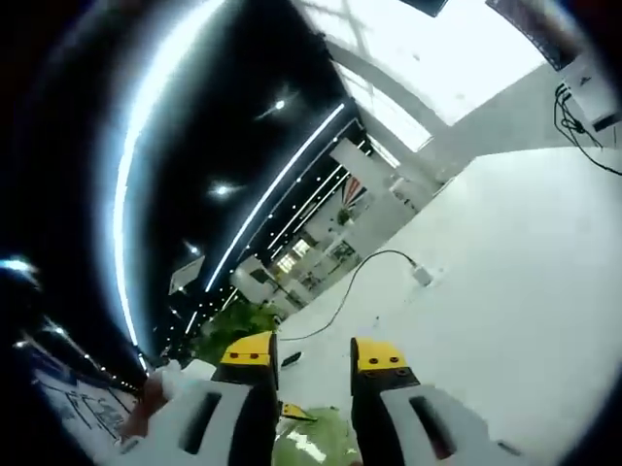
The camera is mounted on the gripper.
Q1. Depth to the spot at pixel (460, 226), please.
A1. around 19.4 in

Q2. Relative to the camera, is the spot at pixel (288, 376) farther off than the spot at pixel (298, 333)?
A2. no

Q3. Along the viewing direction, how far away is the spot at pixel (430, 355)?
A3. around 10.2 in

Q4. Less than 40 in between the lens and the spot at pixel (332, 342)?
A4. yes

